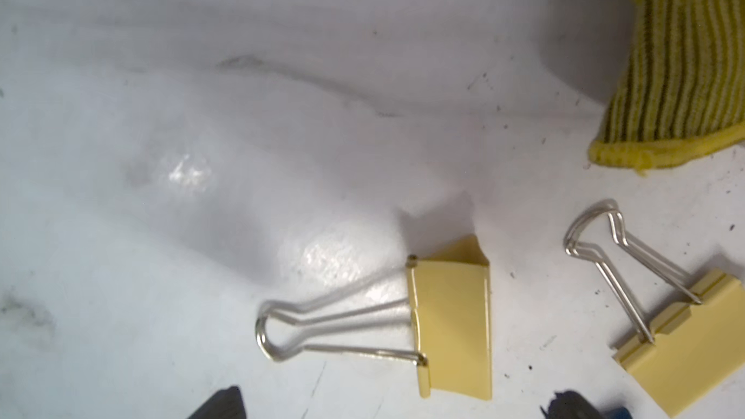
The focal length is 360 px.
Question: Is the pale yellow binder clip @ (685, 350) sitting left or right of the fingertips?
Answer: The pale yellow binder clip @ (685, 350)? right.

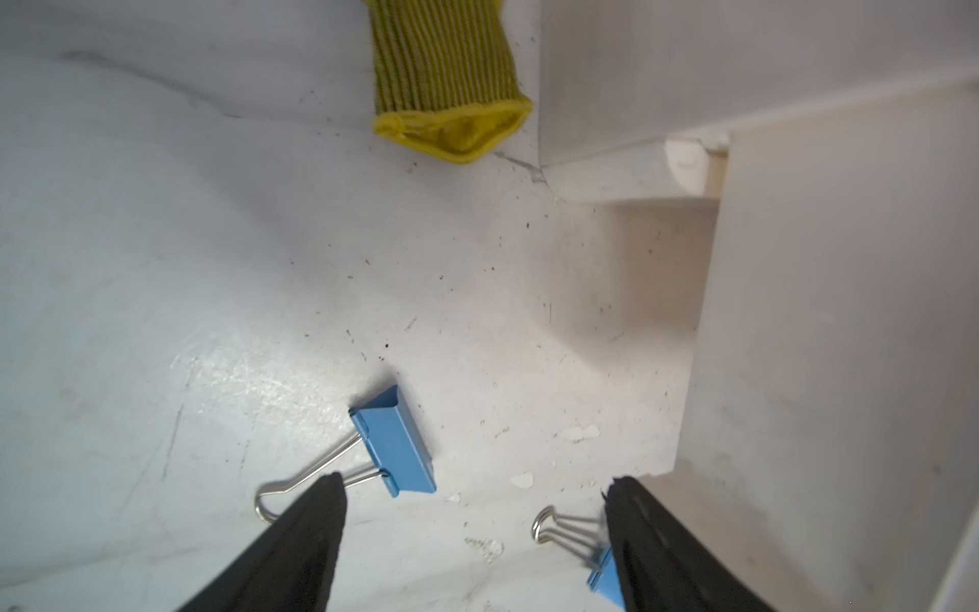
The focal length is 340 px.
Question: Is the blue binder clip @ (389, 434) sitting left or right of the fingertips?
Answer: The blue binder clip @ (389, 434)? left.

